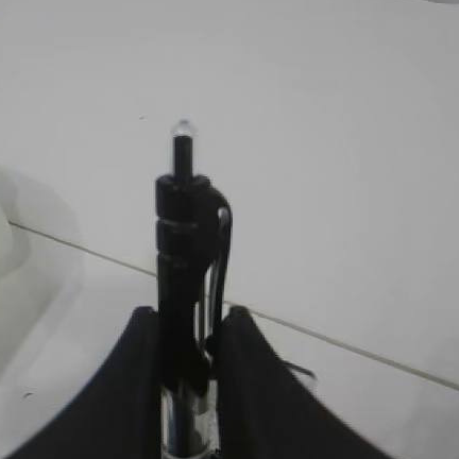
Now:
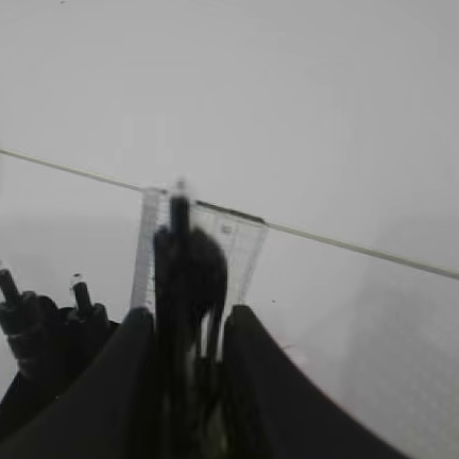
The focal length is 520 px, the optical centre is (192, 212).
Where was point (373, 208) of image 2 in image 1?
[423, 328]
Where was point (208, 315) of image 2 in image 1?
moved
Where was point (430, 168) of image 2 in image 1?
out of view
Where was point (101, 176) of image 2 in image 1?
hidden
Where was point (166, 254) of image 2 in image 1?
moved
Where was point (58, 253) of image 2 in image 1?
hidden
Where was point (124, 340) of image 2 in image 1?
on the gripper
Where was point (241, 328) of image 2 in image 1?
on the gripper
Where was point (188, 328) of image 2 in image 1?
moved
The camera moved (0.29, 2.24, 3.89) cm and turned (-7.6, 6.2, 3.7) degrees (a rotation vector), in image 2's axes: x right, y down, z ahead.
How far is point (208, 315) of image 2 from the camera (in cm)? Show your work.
In image 1: it moved, so can't triangulate
Depth ≈ 11.4 cm
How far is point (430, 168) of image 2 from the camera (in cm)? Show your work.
In image 1: out of view, so can't triangulate
Depth ≈ 35.6 cm
